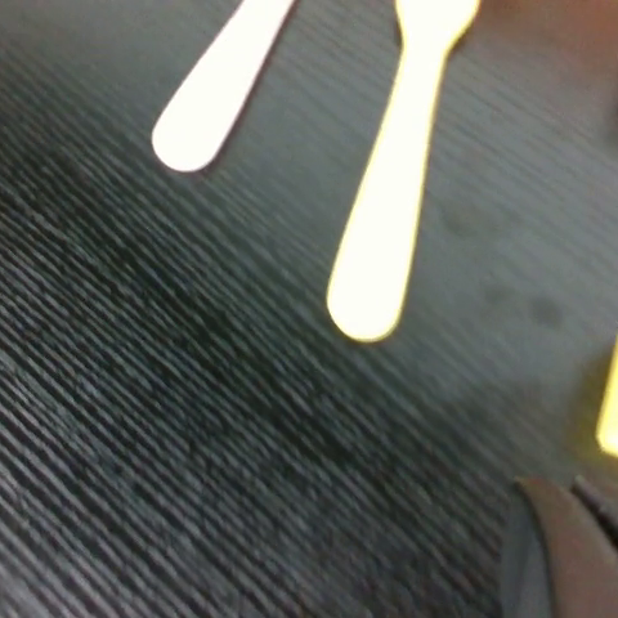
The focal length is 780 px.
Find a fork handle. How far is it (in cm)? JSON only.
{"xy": [389, 195], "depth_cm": 26.1}
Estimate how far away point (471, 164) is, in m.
0.272
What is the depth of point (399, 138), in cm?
26.7
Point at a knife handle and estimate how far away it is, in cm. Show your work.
Position in the image: (216, 89)
Endpoints: (196, 63), (249, 94)
Apparent span = sqrt((249 - 196)**2 + (94 - 63)**2) = 61 px
Real span ~ 2.3 cm
Distance from the camera = focal length * real span / apparent span = 780 * 2.3 / 61 = 29.4 cm
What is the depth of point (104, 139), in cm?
28.0
